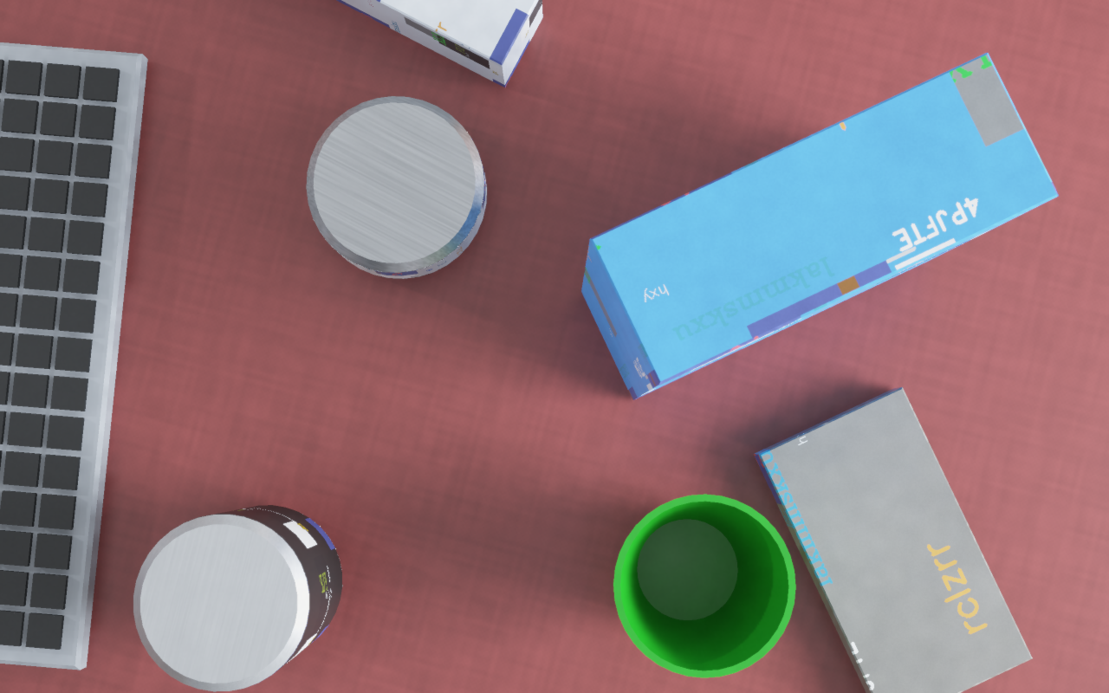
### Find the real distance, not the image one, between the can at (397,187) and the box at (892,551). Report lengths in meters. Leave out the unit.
0.293

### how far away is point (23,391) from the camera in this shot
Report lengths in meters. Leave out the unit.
0.742

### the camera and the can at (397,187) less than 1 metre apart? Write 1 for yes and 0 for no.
1

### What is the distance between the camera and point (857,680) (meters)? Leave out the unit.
0.749

